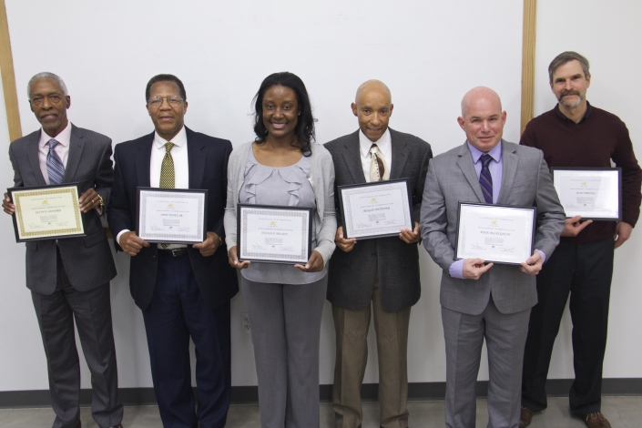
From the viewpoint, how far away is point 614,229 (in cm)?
247

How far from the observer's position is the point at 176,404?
255 centimetres

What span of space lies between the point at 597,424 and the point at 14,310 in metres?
3.38

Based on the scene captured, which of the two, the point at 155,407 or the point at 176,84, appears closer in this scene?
the point at 176,84

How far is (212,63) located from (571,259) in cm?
216

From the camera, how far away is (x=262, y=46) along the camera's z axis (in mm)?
2701

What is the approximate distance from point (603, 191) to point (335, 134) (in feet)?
4.53

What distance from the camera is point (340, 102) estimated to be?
275 cm

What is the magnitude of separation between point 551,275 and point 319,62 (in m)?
1.67

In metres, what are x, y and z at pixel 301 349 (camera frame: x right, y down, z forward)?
(-0.09, 0.60, 2.18)

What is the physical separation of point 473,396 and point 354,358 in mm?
576

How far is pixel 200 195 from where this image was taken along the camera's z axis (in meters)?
2.21

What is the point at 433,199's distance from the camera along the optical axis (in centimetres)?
208

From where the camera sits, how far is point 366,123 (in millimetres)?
2236

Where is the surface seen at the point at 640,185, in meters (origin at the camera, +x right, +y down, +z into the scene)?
(1.66, -0.15, 2.54)

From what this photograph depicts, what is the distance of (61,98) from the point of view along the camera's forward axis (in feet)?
7.79

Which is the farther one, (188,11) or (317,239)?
(188,11)

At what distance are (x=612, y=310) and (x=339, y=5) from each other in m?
2.38

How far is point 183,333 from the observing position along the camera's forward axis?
2520mm

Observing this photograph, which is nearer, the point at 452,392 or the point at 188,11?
the point at 452,392

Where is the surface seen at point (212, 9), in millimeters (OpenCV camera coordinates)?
(-592, -1116, 2670)
